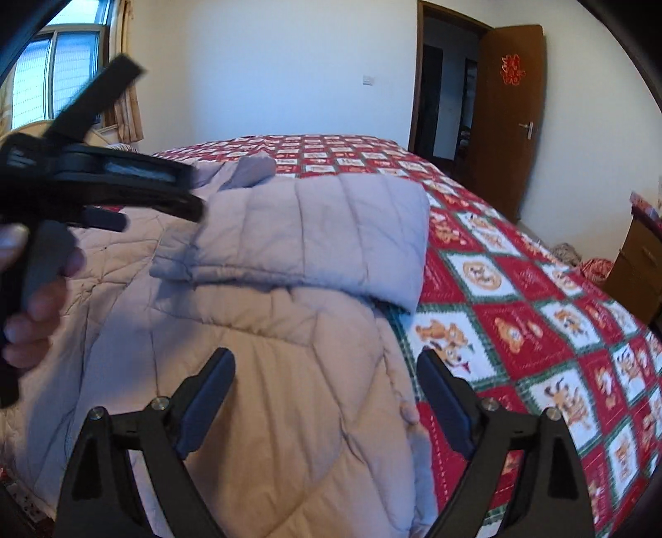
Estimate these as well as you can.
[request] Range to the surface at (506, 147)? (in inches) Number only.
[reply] 63.3
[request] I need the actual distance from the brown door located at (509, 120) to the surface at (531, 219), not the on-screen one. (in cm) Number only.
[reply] 92.2
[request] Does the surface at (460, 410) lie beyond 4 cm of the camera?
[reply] Yes
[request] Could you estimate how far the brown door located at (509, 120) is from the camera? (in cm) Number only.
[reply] 145.1
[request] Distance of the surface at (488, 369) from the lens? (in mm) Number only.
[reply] 176
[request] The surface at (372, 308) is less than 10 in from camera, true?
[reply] Yes
